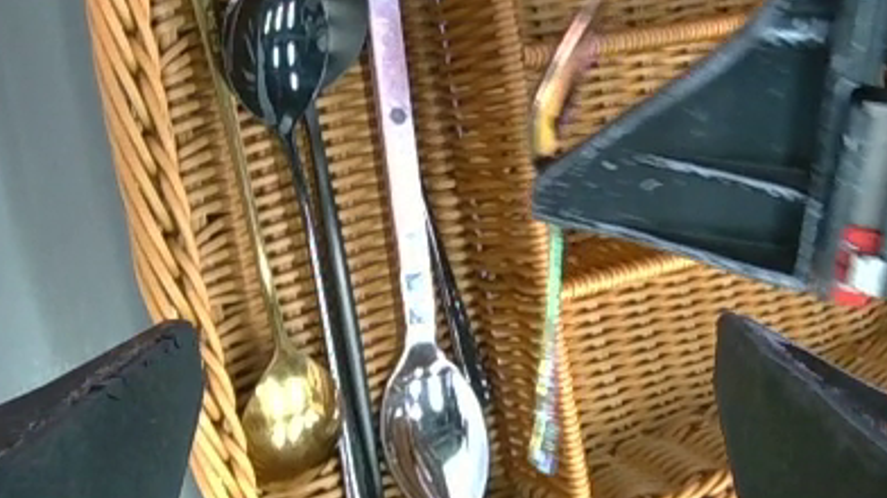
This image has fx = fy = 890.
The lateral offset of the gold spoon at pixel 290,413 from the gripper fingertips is 0.057 m to the left.
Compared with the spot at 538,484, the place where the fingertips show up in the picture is higher.
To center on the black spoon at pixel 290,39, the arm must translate left.
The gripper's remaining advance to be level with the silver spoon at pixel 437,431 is 0.071 m.
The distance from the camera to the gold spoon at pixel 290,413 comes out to 0.310 m.
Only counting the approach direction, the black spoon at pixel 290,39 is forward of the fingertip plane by 0.149 m.
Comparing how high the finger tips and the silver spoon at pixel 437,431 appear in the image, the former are higher.
